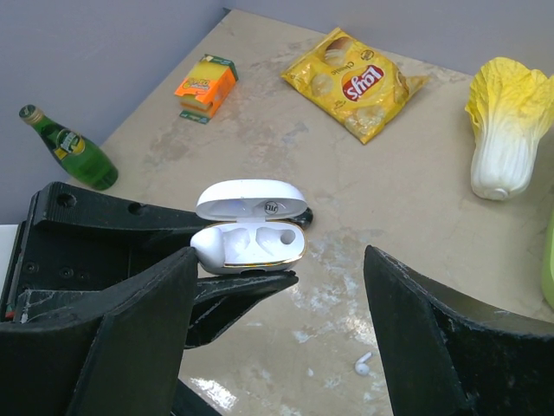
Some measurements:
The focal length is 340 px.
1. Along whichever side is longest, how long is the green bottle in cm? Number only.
18.7
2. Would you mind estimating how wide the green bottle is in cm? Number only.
5.6
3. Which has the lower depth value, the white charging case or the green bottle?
white charging case
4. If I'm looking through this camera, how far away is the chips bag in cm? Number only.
64.1
